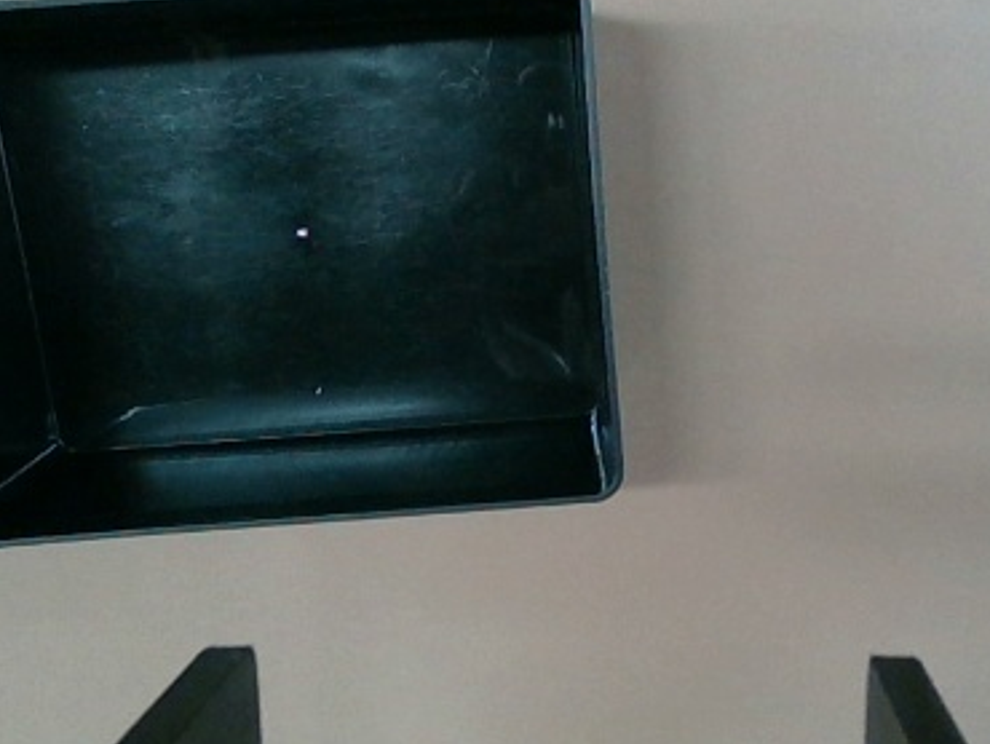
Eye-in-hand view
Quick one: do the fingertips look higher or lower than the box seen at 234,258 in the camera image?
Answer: lower
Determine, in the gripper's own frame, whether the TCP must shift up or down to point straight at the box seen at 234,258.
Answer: up
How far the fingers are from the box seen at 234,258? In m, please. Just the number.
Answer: 0.449
